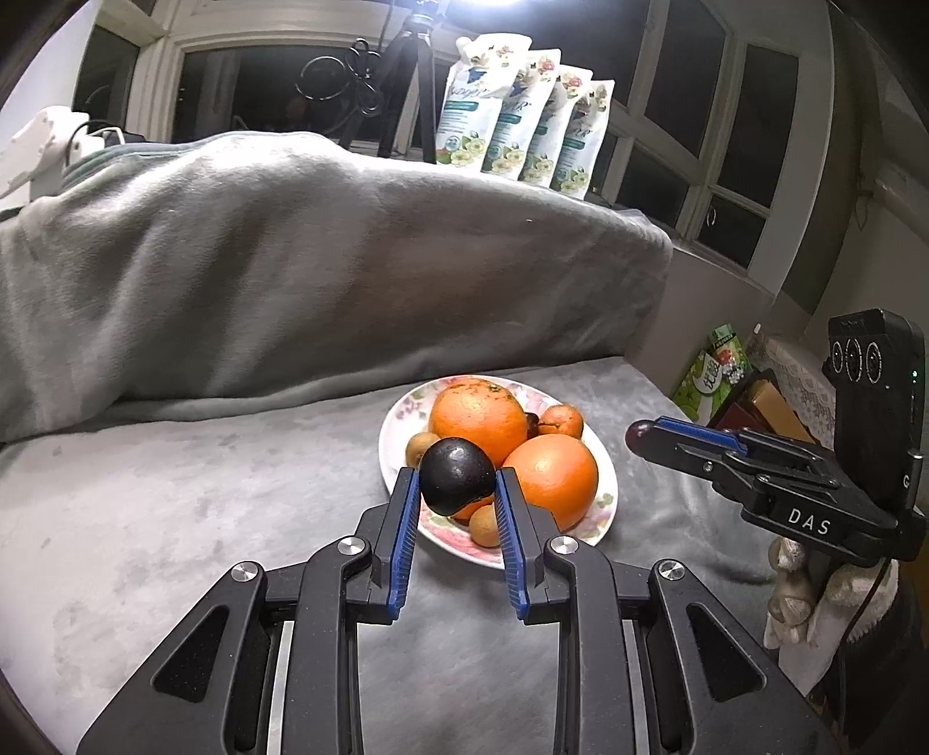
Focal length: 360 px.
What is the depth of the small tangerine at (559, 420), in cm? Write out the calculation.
Actual size: about 3.6 cm
Edges: (539, 418), (583, 423)
Size in pixels = sqrt((583 - 539)^2 + (423 - 418)^2) = 44 px
Depth = focal length * actual size / size in pixels = 360 * 3.6 / 44 = 29.5 cm
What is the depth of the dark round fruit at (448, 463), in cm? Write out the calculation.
Actual size: about 2.4 cm
Edges: (437, 441), (470, 504)
Size in pixels = sqrt((470 - 437)^2 + (504 - 441)^2) = 71 px
Depth = focal length * actual size / size in pixels = 360 * 2.4 / 71 = 12.2 cm
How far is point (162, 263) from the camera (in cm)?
16.3
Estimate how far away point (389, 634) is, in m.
0.159
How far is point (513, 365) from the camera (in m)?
0.400
